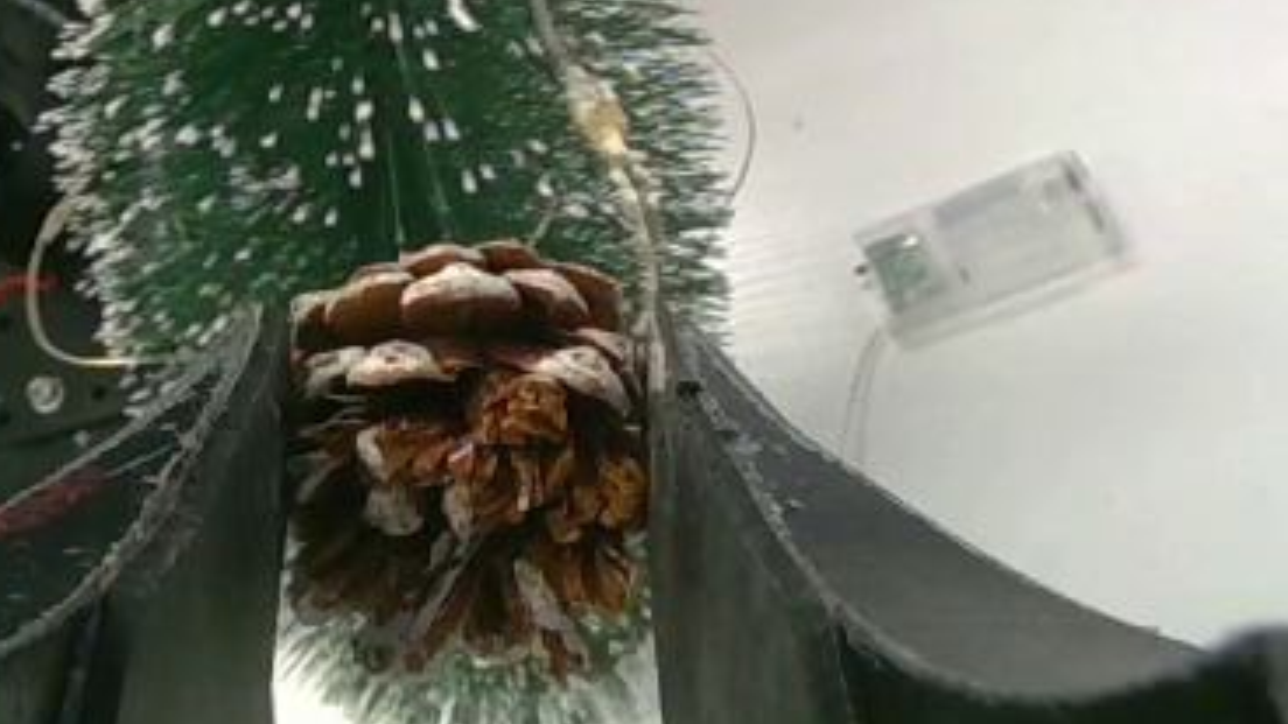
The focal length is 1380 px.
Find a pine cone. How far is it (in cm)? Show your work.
Location: (477, 473)
Edge pixels: (470, 250), (470, 652)
Size in the image = 652 - 250 = 402 px
Actual size: about 3.9 cm
Depth = focal length * actual size / size in the image = 1380 * 3.9 / 402 = 13.4 cm
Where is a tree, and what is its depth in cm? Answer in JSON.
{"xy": [313, 89], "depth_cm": 16.3}
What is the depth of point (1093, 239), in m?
0.445
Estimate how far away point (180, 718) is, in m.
0.083
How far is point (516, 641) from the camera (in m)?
0.132
